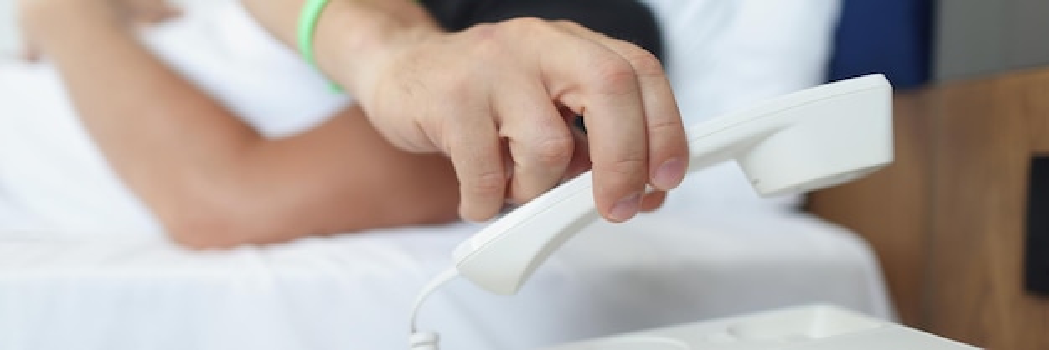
(1) Figure out the length of the white telephone handset @ 743,138. No need to be exact.
Solution: About 0.20 metres
(2) Determine whether the white telephone handset @ 743,138 is narrower than 0.07 metres. Write 1 for yes and 0 for no.
Solution: 1
(3) Along the viewing direction, how far away is the white telephone handset @ 743,138? No need to be exact.
Solution: About 0.61 metres
